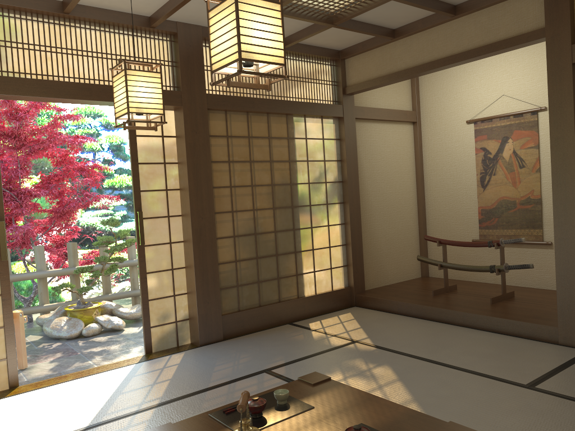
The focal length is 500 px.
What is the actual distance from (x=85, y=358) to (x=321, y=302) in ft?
8.23

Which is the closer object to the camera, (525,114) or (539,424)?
(539,424)

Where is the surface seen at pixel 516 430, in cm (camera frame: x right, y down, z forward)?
(124, 116, 269)

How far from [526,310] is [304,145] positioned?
2.79 m

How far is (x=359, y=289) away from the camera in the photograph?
593 centimetres

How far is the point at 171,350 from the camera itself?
15.0ft

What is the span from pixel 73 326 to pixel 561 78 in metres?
5.45

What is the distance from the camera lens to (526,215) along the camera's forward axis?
5.61 metres

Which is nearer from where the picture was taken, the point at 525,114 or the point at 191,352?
the point at 191,352

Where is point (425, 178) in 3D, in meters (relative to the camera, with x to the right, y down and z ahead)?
(1.86, -0.49, 6.68)

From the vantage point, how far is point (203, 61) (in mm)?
4686

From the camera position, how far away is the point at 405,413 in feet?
7.29

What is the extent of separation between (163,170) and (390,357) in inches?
103

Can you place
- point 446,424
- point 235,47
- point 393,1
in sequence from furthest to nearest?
point 393,1
point 446,424
point 235,47

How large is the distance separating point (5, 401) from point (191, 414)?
1470 mm

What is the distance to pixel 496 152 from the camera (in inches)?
230

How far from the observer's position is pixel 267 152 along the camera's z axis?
524 cm

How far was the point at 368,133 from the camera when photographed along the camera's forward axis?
616cm

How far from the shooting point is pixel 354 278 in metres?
5.88

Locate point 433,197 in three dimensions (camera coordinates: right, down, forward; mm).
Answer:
(1939, -234, 6600)

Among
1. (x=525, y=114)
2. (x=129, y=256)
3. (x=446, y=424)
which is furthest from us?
(x=129, y=256)

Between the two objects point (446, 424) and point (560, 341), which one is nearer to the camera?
point (446, 424)

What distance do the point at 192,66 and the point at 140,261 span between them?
6.08 feet
